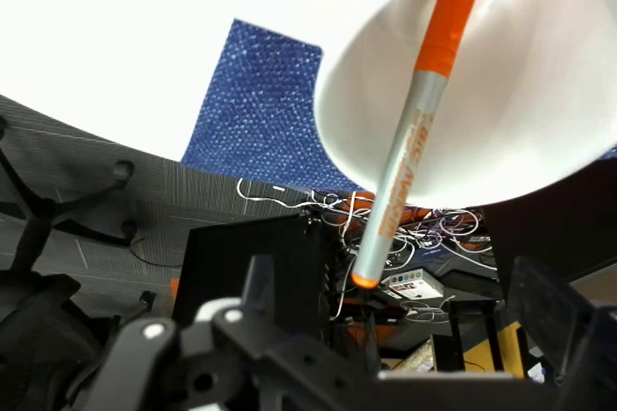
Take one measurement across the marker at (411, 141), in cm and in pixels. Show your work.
Real span ≈ 1.1 cm
Edges: (394, 136), (425, 146)
Span in the image = √((425 - 394)² + (146 - 136)²) = 33 px
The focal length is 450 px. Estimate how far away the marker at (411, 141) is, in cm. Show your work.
Depth = focal length × real span / span in the image = 450 × 1.1 / 33 = 15.0 cm
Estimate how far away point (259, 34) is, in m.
0.19
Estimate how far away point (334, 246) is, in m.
1.71
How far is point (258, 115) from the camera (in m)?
0.24
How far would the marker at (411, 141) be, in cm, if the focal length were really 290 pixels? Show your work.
Depth = focal length × real span / span in the image = 290 × 1.1 / 33 = 9.7 cm
